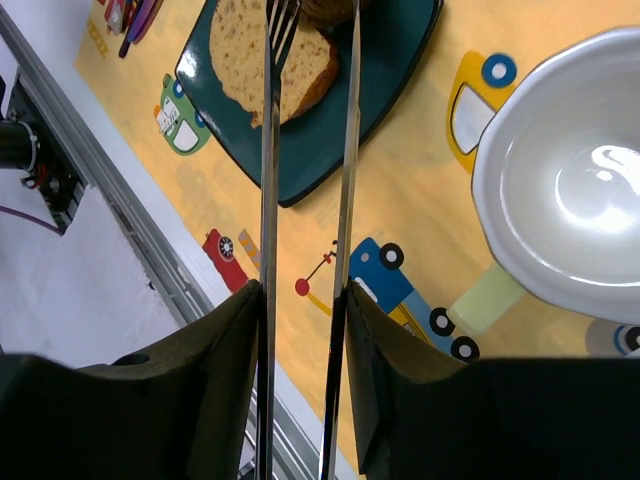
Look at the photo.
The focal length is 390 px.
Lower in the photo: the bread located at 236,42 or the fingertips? The fingertips are lower in the photo.
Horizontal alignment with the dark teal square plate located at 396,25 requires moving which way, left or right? Should be right.
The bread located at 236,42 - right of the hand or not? No
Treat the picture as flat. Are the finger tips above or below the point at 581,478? In the picture, the finger tips are above the point at 581,478.
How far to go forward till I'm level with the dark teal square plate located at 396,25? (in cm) Approx. 16.8 cm.
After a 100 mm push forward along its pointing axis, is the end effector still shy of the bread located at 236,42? Yes
